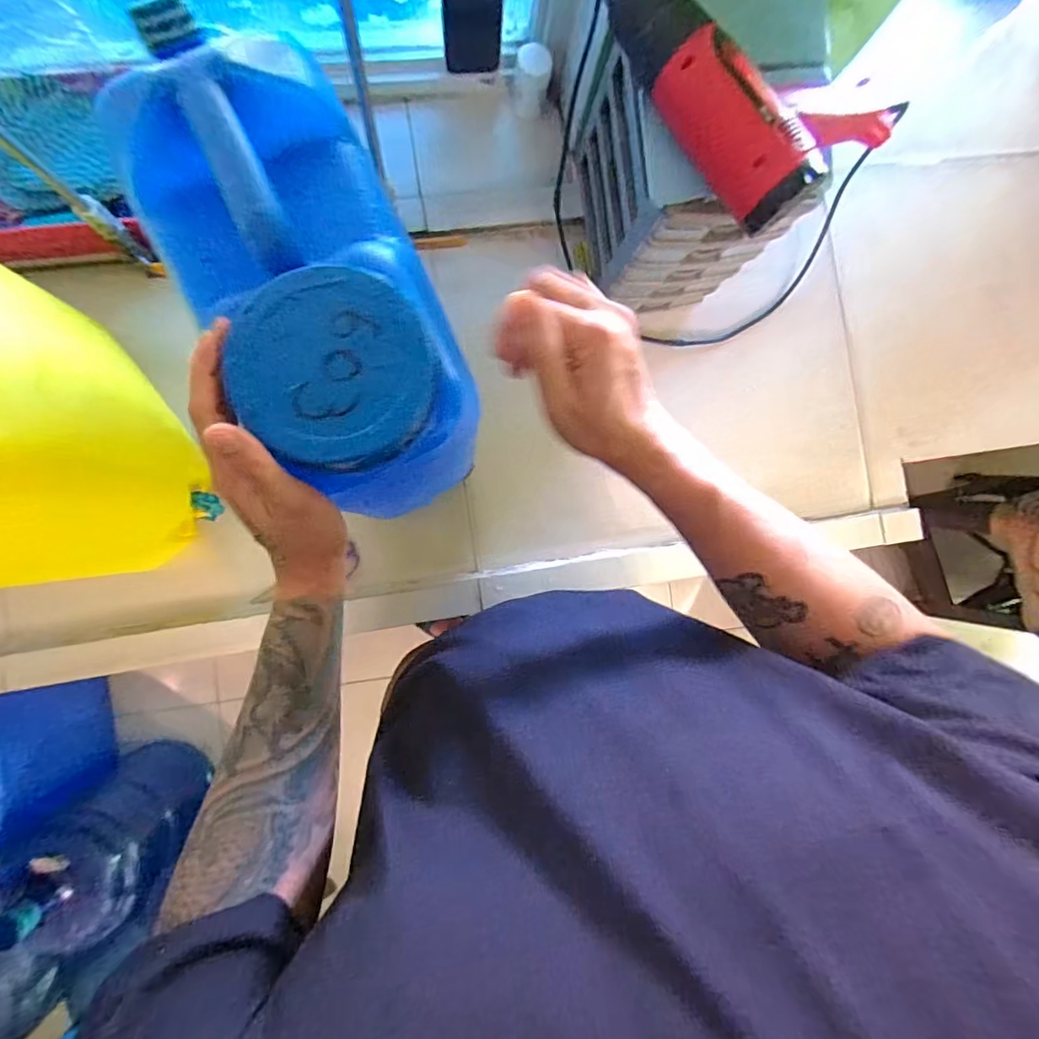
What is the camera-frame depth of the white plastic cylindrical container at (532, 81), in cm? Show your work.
Opposite edges: (537, 42), (527, 119)
Physical span across the view ≈ 10.6 cm
Apparent span = √((537 − 527)² + (119 − 42)²) = 78 px
Focal length ≈ 530 px
Depth = focal length × physical span / apparent span = 530 × 10.6 / 78 = 72.0 cm
